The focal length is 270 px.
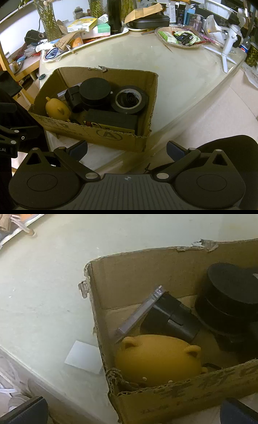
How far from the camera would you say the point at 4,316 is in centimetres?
30.1

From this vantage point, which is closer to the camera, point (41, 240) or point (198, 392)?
point (198, 392)

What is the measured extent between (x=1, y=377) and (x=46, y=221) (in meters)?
0.510

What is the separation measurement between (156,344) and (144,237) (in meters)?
0.230

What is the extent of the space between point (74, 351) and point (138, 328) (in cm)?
7.3

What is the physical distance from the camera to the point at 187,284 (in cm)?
28.5

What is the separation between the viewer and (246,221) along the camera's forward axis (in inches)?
16.40

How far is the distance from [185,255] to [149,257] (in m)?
0.037

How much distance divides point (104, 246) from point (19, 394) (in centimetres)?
53.7

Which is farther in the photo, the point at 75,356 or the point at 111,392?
the point at 75,356

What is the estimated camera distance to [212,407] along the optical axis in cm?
22.0

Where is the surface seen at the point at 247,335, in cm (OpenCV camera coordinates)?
(10.0, 1.3, 21.5)

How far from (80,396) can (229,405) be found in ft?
0.502

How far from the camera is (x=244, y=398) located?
0.225m

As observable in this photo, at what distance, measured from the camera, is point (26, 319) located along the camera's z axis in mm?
296

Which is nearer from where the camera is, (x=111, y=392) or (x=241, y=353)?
(x=111, y=392)

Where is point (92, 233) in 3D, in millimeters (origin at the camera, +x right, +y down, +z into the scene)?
(-55, -131, 396)

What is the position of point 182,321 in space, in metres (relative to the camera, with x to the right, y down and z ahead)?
(0.047, 0.002, 0.233)

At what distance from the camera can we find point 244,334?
222 mm

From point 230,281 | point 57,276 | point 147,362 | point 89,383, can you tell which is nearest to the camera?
point 147,362

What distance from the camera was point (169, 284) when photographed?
27.9cm

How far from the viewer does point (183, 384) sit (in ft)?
0.539

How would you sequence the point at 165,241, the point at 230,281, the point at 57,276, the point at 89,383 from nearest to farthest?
1. the point at 230,281
2. the point at 89,383
3. the point at 57,276
4. the point at 165,241
